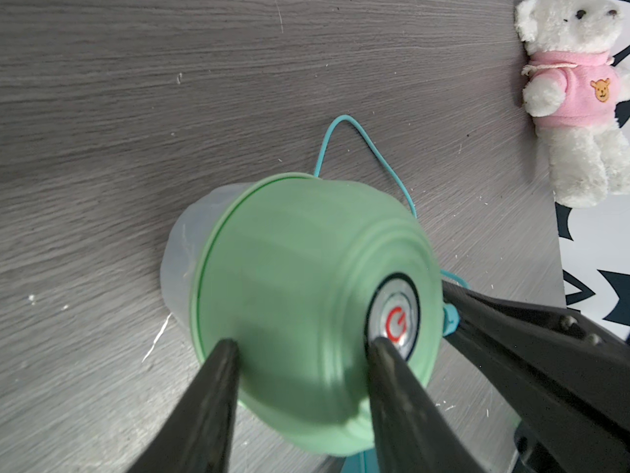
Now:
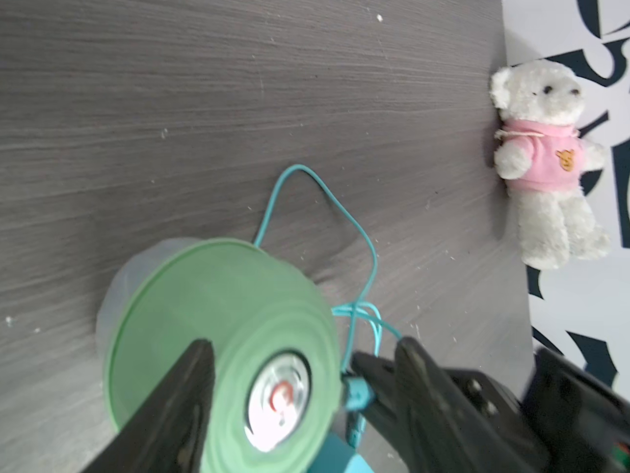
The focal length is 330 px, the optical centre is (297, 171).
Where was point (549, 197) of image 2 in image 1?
[584, 132]
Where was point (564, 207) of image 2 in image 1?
[599, 141]
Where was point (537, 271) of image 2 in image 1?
[568, 212]
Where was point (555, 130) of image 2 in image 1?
[589, 59]
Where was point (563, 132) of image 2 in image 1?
[598, 60]
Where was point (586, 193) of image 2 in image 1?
[621, 125]
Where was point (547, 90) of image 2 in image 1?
[580, 15]
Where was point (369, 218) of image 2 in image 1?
[403, 165]
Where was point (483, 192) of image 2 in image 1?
[512, 133]
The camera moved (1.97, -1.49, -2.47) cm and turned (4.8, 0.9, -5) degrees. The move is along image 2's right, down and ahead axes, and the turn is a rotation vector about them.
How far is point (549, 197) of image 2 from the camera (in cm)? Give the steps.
Same point in image 1: (584, 132)
Lens distortion: small
With the camera's turn undone = (584, 132) rotated by (-4.8, -0.9, 5) degrees = (575, 185)
Disparity in x = 575 - 549 = 26 px
Pixels from centre = 575 - 297 = 278 px
Depth = (focal length × move right - pixels from centre × move ahead) / disparity = (330 × 1.97 - 278 × (-2.47)) / 26 = (650.1 - (-686.66)) / 26 = 1336.76 / 26 = 51.4 cm
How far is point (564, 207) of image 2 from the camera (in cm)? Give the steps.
Same point in image 1: (599, 141)
Lens distortion: small
With the camera's turn undone = (599, 141) rotated by (-4.8, -0.9, 5) degrees = (590, 195)
Disparity in x = 590 - 564 = 26 px
Pixels from centre = 590 - 297 = 293 px
Depth = (focal length × move right - pixels from centre × move ahead) / disparity = (330 × 1.97 - 293 × (-2.47)) / 26 = (650.1 - (-723.71)) / 26 = 1373.81 / 26 = 52.8 cm
